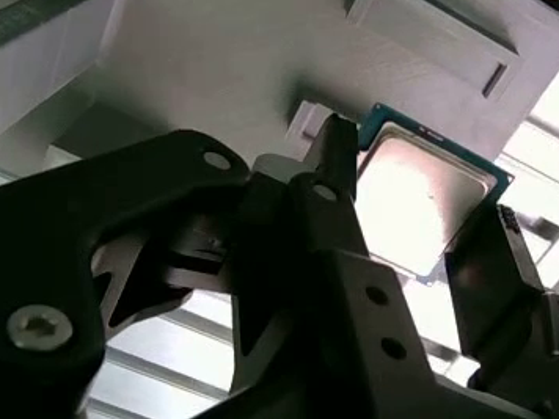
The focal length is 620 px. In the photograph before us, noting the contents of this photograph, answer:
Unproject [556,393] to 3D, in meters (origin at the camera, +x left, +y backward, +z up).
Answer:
(-0.042, -0.089, -0.028)

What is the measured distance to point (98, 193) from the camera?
9.3cm

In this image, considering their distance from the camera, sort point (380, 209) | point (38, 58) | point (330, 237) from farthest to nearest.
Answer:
point (38, 58) > point (380, 209) > point (330, 237)

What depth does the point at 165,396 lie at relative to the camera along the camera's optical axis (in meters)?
0.325

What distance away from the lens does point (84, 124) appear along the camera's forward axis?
8.94 inches

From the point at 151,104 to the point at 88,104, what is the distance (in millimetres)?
23

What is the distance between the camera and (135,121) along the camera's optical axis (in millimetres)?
239

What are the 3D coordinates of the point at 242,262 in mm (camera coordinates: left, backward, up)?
(6, -111, -9)

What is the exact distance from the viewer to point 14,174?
26.9 cm

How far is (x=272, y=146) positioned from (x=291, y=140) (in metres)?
0.015

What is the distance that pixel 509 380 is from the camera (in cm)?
10.5

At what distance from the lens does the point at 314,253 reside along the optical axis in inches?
3.68

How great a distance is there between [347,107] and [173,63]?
63 millimetres

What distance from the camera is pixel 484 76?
205mm

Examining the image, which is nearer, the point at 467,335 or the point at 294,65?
the point at 467,335

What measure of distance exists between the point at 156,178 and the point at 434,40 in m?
0.132

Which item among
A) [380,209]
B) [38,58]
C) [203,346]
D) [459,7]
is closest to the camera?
[380,209]

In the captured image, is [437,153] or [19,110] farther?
[19,110]

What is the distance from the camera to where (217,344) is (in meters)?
0.303

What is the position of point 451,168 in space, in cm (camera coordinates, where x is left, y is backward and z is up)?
(-3.9, -13.9, 0.9)

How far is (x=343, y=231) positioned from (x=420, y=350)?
29mm

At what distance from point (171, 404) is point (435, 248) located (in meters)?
0.221

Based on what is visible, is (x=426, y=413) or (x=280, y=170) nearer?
(x=426, y=413)
